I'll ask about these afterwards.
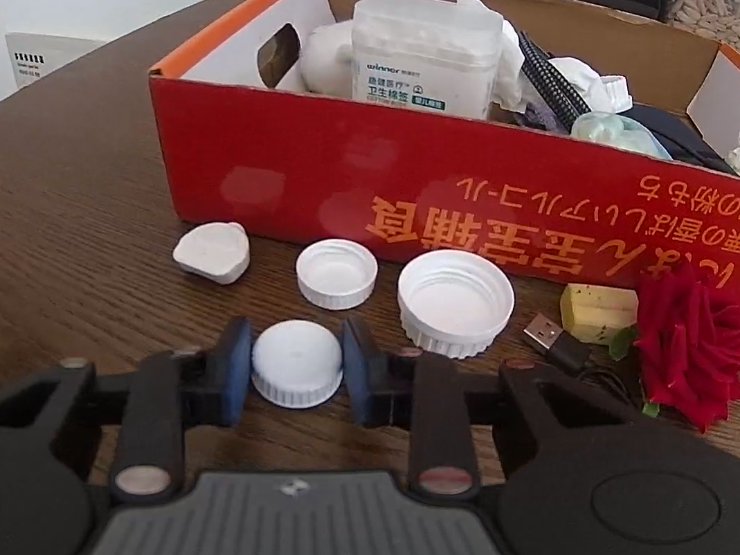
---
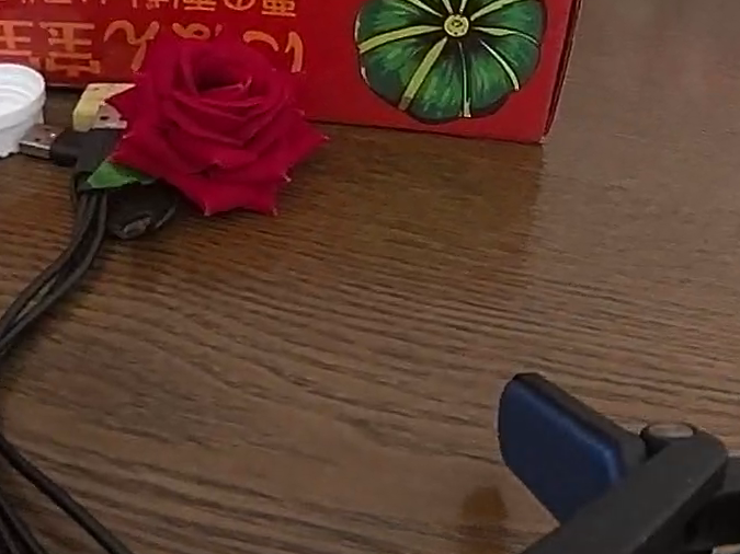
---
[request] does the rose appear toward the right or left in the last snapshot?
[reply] left
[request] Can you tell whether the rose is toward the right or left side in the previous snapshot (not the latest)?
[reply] right
